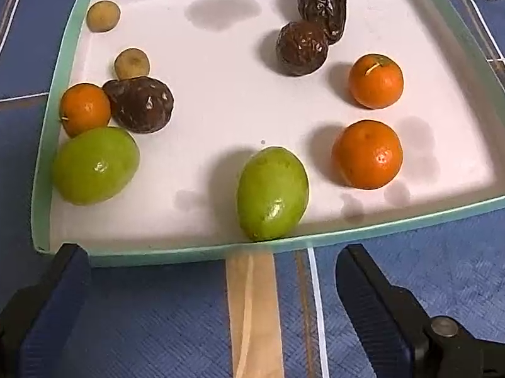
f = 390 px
**Question:** Is the green fruit at (272, 193) wider than 0.02 m in width?
a) No
b) Yes
**Answer:** b

**Question:** Moving the green fruit at (272, 193) so it sits at the dark brown fruit at (322, 0): farther from the camera, or closer to the camera?
a) closer
b) farther
**Answer:** b

**Question:** In the image, going from the dark brown fruit at (322, 0) to the green fruit at (272, 193), is the direction up or down?
a) down
b) up
**Answer:** a

